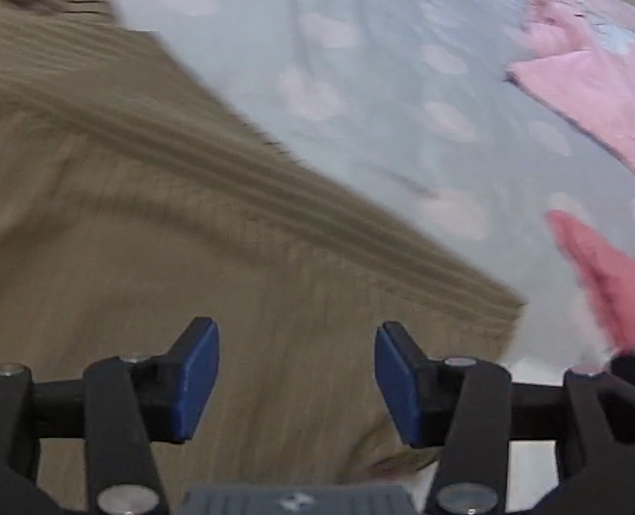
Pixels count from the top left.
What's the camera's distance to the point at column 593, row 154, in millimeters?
699 mm
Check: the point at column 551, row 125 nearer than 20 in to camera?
no
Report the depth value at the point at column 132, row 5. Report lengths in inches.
20.8 in
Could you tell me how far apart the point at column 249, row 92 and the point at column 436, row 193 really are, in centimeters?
19.7 cm
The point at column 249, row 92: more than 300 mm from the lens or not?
yes
